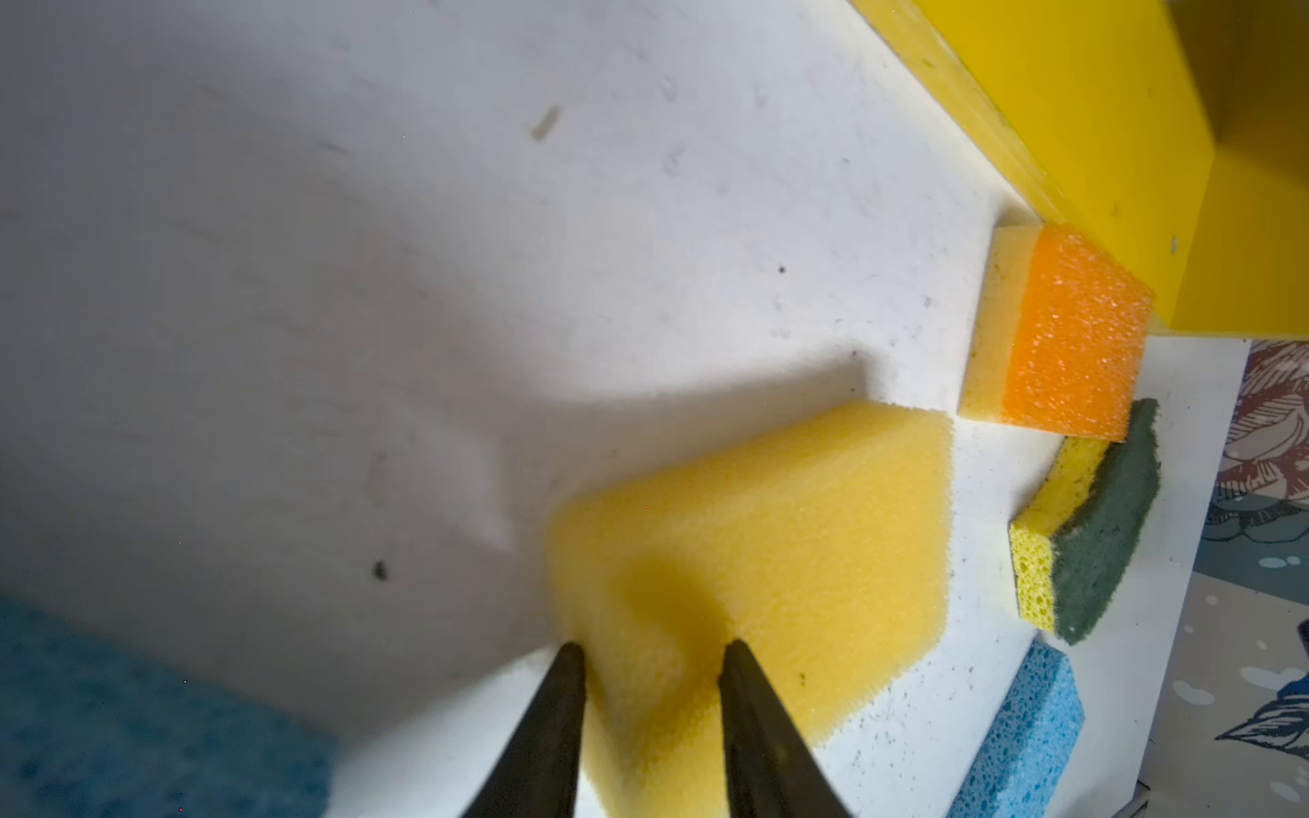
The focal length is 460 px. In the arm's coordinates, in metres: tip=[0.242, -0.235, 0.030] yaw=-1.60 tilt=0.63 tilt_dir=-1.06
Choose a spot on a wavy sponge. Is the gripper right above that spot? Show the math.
Wavy sponge: at (779, 543)
Spot straight below the gripper: (652, 659)
Error right in the picture ≈ 0.029 m
Error up in the picture ≈ 0.019 m
Picture right, in the arm's axes = (cos(yaw), sin(yaw)) = (cos(-1.60), sin(-1.60)) = (-0.029, -1.000)
Picture up, in the arm's axes = (-sin(yaw), cos(yaw)) = (1.000, -0.029)
Move = error right × picture right + error up × picture up = 0.029 × (-0.029, -1.000) + 0.019 × (1.000, -0.029) = (0.018, -0.030) m
Goal = tip + move = (0.242, -0.235) + (0.018, -0.030) = (0.260, -0.265) m
Distance to move = √(0.018² + (-0.030)²) = 0.035 m
Lined up (within 0.02 m)? 0.035 ≥ 0.02, so no
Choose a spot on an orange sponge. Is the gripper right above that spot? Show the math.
Orange sponge: at (1065, 308)
Spot straight below the gripper: (652, 659)
Error right in the picture ≈ 0.177 m
Error up in the picture ≈ 0.068 m
Picture right, in the arm's axes = (cos(yaw), sin(yaw)) = (cos(-1.60), sin(-1.60)) = (-0.029, -1.000)
Picture up, in the arm's axes = (-sin(yaw), cos(yaw)) = (1.000, -0.029)
Move = error right × picture right + error up × picture up = 0.177 × (-0.029, -1.000) + 0.068 × (1.000, -0.029) = (0.063, -0.179) m
Goal = tip + move = (0.242, -0.235) + (0.063, -0.179) = (0.305, -0.414) m
Distance to move = √(0.063² + (-0.179)²) = 0.190 m
Lined up (within 0.02 m)? 0.190 ≥ 0.02, so no
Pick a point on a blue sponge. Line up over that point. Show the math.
Blue sponge: at (1020, 762)
Spot straight below the gripper: (652, 659)
Error right in the picture ≈ 0.215 m
Error up in the picture ≈ -0.140 m
Picture right, in the arm's axes = (cos(yaw), sin(yaw)) = (cos(-1.60), sin(-1.60)) = (-0.029, -1.000)
Picture up, in the arm's axes = (-sin(yaw), cos(yaw)) = (1.000, -0.029)
Move = error right × picture right + error up × picture up = 0.215 × (-0.029, -1.000) + (-0.140) × (1.000, -0.029) = (-0.146, -0.211) m
Goal = tip + move = (0.242, -0.235) + (-0.146, -0.211) = (0.096, -0.446) m
Distance to move = √((-0.146)² + (-0.211)²) = 0.257 m
Already lined up (within 0.02 m)? 0.257 ≥ 0.02, so no
